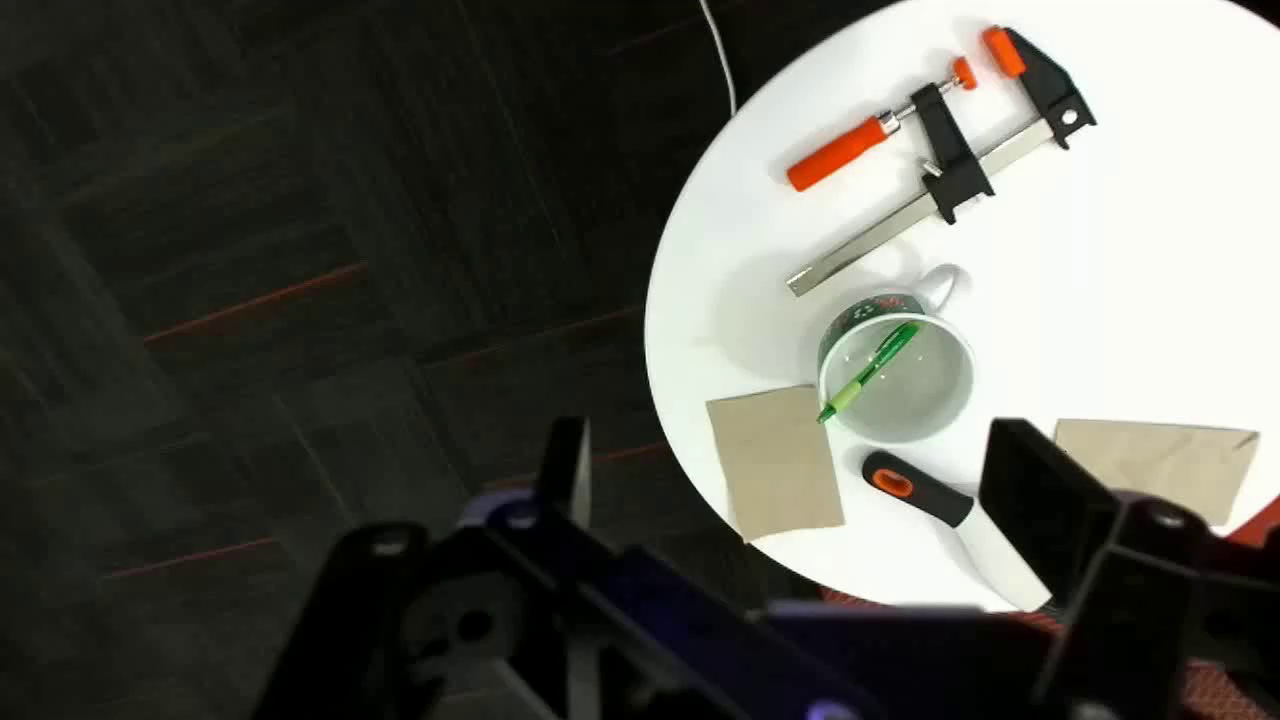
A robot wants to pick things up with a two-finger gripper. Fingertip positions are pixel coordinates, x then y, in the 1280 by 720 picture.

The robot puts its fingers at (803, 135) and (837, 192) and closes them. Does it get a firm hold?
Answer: Yes

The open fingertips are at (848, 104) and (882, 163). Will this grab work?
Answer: Yes

